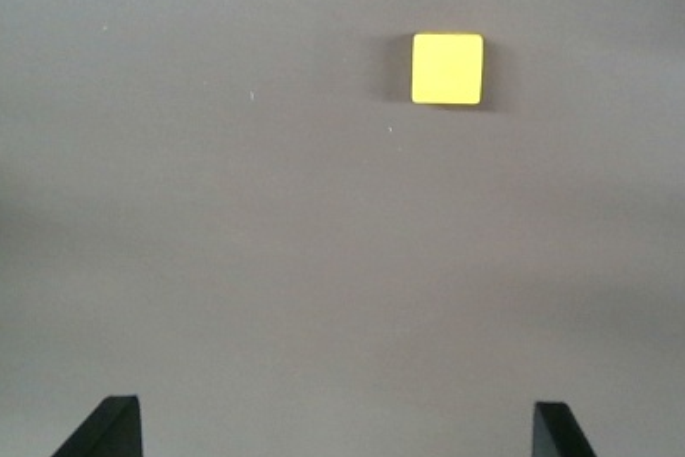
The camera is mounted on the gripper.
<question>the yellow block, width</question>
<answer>To fit around the yellow block, the fingers should spread 1.9 in.</answer>
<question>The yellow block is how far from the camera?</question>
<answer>The estimated depth of the yellow block from the camera is 18.7 in.</answer>
